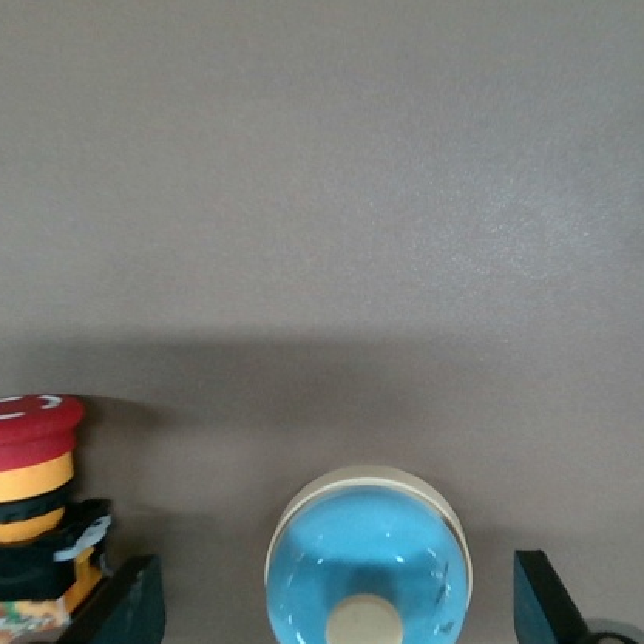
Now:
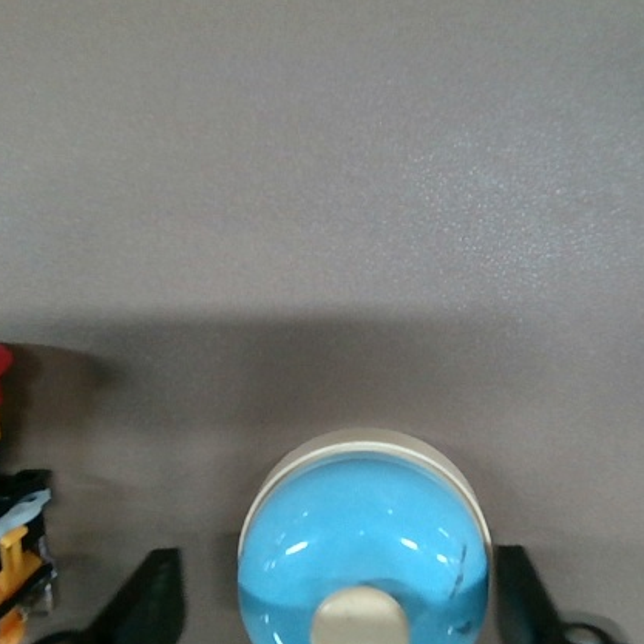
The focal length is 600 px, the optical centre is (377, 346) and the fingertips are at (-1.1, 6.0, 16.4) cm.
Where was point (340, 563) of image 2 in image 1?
[348, 577]
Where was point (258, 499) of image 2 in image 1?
[281, 524]
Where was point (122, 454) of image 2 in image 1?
[169, 486]
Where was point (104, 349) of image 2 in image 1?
[156, 398]
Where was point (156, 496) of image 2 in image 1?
[197, 520]
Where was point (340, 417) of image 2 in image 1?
[347, 456]
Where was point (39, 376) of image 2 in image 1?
[103, 421]
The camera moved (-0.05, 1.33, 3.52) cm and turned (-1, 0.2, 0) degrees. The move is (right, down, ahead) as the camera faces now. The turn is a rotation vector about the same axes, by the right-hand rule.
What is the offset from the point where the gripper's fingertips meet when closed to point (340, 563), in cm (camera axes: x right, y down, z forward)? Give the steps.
In image 1: (348, 577)
Lens distortion: small
With the camera's turn undone = (348, 577) rotated by (1, -0.2, 0) degrees = (346, 565)
Shift in x = 346 - 340 = 6 px, too small to triangulate
Depth ≈ 12.3 cm
Right of the camera = (x - centre x) · depth / focal length = (340 - 377) · 12.3 / 600 = -0.8 cm
Down from the camera = (y - centre y) · depth / focal length = (563 - 346) · 12.3 / 600 = 4.4 cm
Offset = (right, down, depth) - fingertips = (-0.8, 4.4, 12.3) - (-1.1, 6.0, 16.4) = (0.3, -1.6, -4.1) cm
Is that point where the fingertips would close? no
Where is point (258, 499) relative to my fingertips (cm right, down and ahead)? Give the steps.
In image 1: (281, 524)
Lens distortion: small
With the camera's turn undone = (281, 524) rotated by (1, -0.2, 0) degrees = (279, 513)
Shift in x = 279 - 258 = 21 px
Pixels from centre = 279 - 377 = -98 px
Depth = (focal length · move right - pixels from centre · move ahead) / shift = (600 · (-0.05) - (-98) · 3.52) / 21 = (-30 - (-344.96)) / 21 = 314.96 / 21 = 15.0 cm
Right of the camera = (x - centre x) · depth / focal length = (258 - 377) · 15.0 / 600 = -3.0 cm
Down from the camera = (y - centre y) · depth / focal length = (499 - 346) · 15.0 / 600 = 3.8 cm
Offset = (right, down, depth) - fingertips = (-3.0, 3.8, 15.0) - (-1.1, 6.0, 16.4) = (-1.9, -2.2, -1.4) cm
Is that point where the fingertips would close? no
